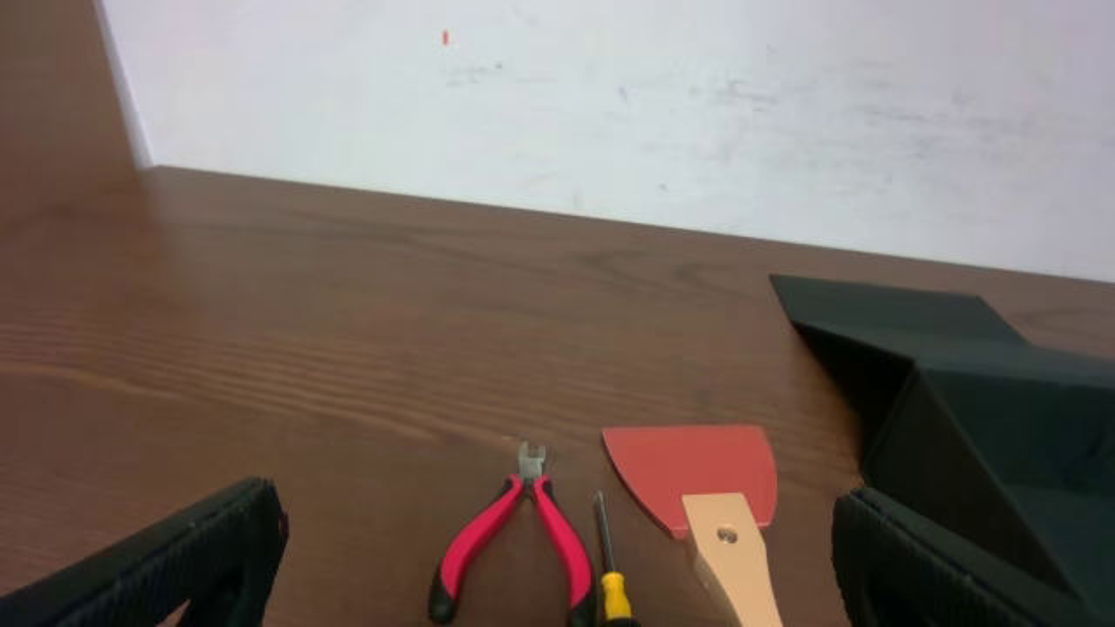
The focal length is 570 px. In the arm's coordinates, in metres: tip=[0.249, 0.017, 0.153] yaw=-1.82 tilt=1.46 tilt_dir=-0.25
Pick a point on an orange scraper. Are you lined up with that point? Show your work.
Orange scraper: pixel (699, 476)
Where the gripper would land if lowered straight down: below the picture
Gap right in the picture ~ 0.086 m
Gap up in the picture ~ 0.150 m
Picture right, in the arm's axes = (cos(yaw), sin(yaw)) = (cos(-1.82), sin(-1.82)) = (-0.247, -0.969)
Picture up, in the arm's axes = (-sin(yaw), cos(yaw)) = (0.969, -0.247)
Move = gap right * picture right + gap up * picture up = 0.086 * (-0.247, -0.969) + 0.150 * (0.969, -0.247) = (0.124, -0.120) m
New position = tip + move = (0.249, 0.017) + (0.124, -0.120) = (0.373, -0.103) m
Length of the move = sqrt(0.124**2 + (-0.120)**2) = 0.173 m
Lined up (within 0.02 m)? 0.173 >= 0.02, so no
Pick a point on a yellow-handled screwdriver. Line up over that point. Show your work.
Yellow-handled screwdriver: pixel (614, 580)
Where the gripper would land if lowered straight down: below the picture
Gap right in the picture ~ 0.035 m
Gap up in the picture ~ 0.087 m
Picture right, in the arm's axes = (cos(yaw), sin(yaw)) = (cos(-1.82), sin(-1.82)) = (-0.247, -0.969)
Picture up, in the arm's axes = (-sin(yaw), cos(yaw)) = (0.969, -0.247)
Move = gap right * picture right + gap up * picture up = 0.035 * (-0.247, -0.969) + 0.087 * (0.969, -0.247) = (0.076, -0.055) m
New position = tip + move = (0.249, 0.017) + (0.076, -0.055) = (0.325, -0.038) m
Length of the move = sqrt(0.076**2 + (-0.055)**2) = 0.094 m
Lined up already (within 0.02 m)? 0.094 >= 0.02, so no
